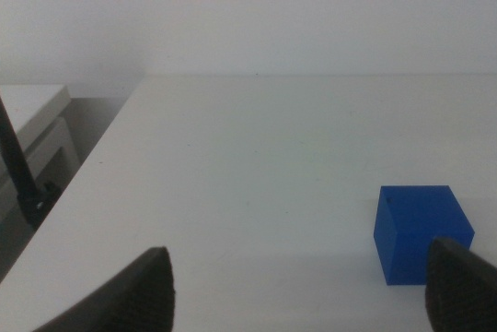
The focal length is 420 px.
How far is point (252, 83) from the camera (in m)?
0.599
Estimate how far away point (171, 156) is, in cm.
43.7
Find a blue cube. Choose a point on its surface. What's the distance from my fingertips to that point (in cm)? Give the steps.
Where the fingertips would meet: pixel (303, 275), depth ≈ 11.9 cm
Blue cube: pixel (421, 233), depth ≈ 26.6 cm
Forward = object depth - fingertip depth = 26.6 - 11.9 = 14.7 cm
Right of the fingertips ≈ 8.0 cm
Down from the fingertips ≈ 1.2 cm
Total distance = √(forward² + right² + down²) = √(14.7² + 8.0² + 1.2²) = 16.8 cm
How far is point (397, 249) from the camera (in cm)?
27.3
